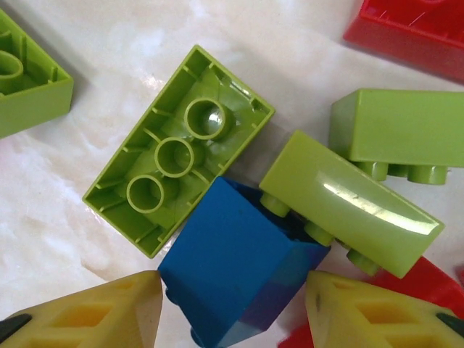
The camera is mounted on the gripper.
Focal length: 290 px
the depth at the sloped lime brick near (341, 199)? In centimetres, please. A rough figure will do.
Estimated at 7 cm.
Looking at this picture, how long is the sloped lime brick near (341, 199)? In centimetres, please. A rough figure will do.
It comes to about 4 cm.
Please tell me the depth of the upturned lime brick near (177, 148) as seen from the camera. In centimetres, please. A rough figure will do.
Its depth is about 10 cm.
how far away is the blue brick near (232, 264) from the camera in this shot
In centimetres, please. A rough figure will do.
It's roughly 8 cm from the lens.
